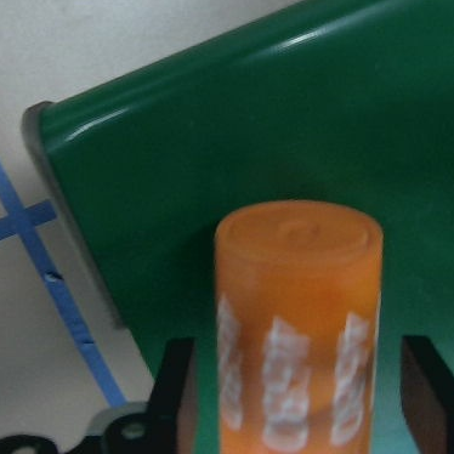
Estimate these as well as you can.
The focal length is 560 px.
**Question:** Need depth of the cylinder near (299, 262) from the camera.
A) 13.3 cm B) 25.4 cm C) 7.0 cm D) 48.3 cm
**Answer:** A

